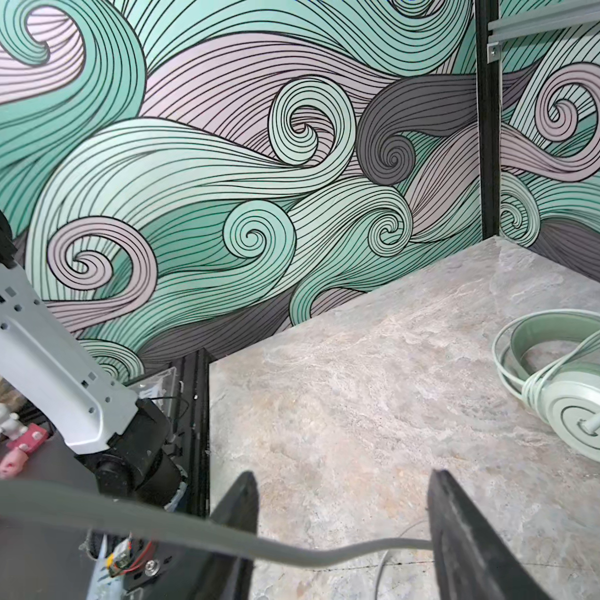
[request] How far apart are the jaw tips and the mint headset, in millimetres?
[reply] 356 mm
